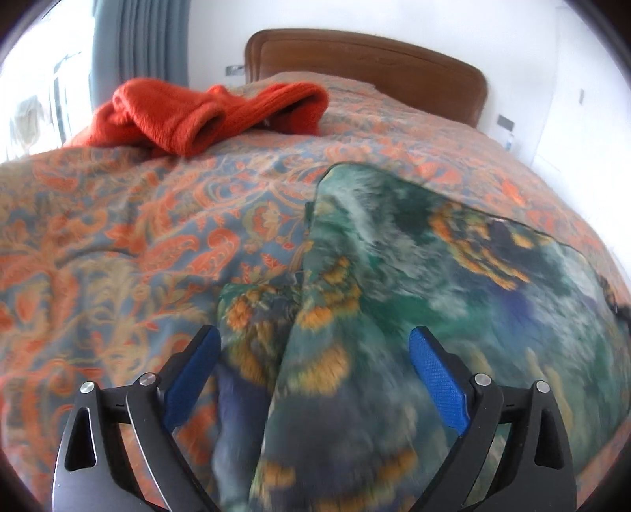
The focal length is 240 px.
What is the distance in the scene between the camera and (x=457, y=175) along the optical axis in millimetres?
373

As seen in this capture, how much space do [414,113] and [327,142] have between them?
103.1 cm

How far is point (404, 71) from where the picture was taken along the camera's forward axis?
118.3 centimetres

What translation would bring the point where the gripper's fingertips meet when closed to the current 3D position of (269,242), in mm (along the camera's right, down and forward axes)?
(-35, -49, 68)

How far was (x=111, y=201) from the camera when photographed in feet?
0.66

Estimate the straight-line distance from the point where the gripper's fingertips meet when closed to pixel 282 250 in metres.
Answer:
0.08

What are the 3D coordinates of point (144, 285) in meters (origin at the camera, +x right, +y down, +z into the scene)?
(-0.125, 0.020, 0.149)

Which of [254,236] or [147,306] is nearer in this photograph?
[147,306]

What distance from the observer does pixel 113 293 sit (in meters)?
0.14

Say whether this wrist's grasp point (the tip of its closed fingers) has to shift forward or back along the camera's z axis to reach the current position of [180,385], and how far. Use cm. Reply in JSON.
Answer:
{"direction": "back", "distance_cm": 6.5}

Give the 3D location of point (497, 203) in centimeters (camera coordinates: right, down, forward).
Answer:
(32.6, -9.8, 32.9)

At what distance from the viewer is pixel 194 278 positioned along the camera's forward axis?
16.3 centimetres

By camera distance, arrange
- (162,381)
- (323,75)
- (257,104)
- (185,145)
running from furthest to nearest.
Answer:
(323,75) → (257,104) → (185,145) → (162,381)

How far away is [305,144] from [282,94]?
0.598ft

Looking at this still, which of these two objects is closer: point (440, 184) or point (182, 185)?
point (182, 185)

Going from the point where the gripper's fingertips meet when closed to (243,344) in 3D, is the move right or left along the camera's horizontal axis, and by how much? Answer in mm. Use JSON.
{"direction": "left", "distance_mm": 36}

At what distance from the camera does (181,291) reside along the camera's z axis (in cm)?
15.2

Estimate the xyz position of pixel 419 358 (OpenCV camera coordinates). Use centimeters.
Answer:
(4.8, 4.5, 9.6)

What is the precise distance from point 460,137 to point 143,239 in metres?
1.17

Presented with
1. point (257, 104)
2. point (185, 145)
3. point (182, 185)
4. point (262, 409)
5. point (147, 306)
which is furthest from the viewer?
point (257, 104)

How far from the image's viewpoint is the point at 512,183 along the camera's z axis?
0.40m

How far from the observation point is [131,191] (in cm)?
22.7

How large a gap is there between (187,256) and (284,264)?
81mm

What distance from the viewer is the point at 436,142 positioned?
0.61m

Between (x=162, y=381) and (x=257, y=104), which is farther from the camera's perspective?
(x=257, y=104)

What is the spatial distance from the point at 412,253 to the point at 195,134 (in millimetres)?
358

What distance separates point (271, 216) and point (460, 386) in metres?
0.20
